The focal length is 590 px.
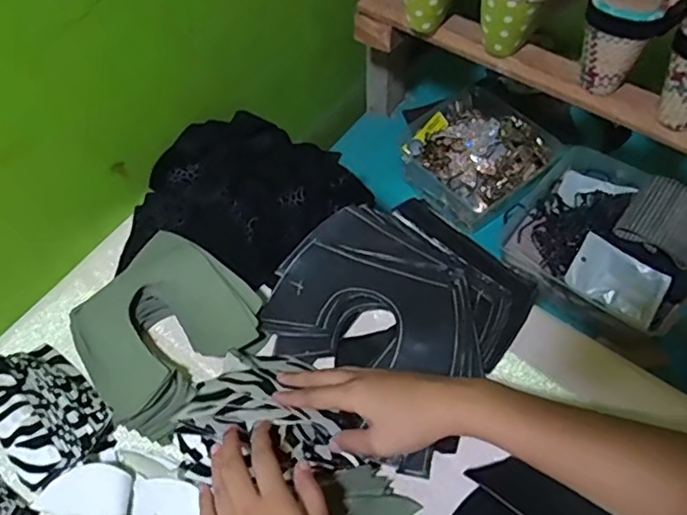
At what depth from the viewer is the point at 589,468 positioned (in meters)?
0.373

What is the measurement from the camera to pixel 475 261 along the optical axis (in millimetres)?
582

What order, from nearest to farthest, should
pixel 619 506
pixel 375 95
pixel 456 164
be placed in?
pixel 619 506
pixel 456 164
pixel 375 95

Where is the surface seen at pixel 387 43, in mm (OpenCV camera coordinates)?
(49, -245, 673)

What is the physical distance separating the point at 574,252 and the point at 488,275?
0.536 feet

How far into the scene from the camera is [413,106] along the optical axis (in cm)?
91.8

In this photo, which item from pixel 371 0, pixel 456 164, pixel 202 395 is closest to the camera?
pixel 202 395

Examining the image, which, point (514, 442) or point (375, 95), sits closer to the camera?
point (514, 442)

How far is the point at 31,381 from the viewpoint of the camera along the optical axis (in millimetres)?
511

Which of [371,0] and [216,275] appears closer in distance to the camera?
[216,275]

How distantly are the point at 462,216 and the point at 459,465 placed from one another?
343mm

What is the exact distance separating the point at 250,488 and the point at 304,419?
86 mm

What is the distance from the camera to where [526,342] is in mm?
553

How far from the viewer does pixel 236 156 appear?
0.623 m

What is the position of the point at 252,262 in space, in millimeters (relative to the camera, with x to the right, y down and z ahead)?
(-92, 5, 589)

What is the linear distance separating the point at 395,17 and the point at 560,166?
11.53 inches

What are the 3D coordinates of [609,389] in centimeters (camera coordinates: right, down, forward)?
(22.8, 11.3, 52.7)

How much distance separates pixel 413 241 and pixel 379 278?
0.054 m

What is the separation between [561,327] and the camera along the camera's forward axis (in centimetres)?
56.2

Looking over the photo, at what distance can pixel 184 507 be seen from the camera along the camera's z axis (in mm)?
473

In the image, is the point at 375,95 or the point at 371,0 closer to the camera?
the point at 371,0

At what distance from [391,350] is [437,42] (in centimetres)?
32.5

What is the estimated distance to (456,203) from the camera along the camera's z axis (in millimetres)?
757
